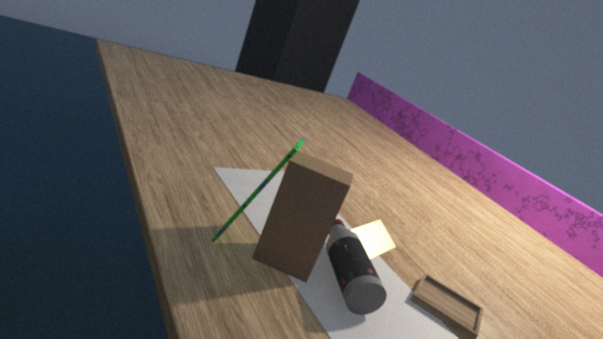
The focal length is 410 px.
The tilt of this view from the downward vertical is 68°.
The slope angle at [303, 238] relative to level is 90°.
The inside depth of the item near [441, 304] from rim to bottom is 0.3 inches.
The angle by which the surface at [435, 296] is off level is 0°.
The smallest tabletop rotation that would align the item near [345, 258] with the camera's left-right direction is 79°.
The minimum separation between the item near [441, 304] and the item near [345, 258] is 3.1 inches.
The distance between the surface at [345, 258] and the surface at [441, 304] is 7.4 inches.
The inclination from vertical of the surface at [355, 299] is 0°.
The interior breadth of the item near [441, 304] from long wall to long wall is 2.9 inches.
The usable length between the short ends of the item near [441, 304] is 3.7 inches.
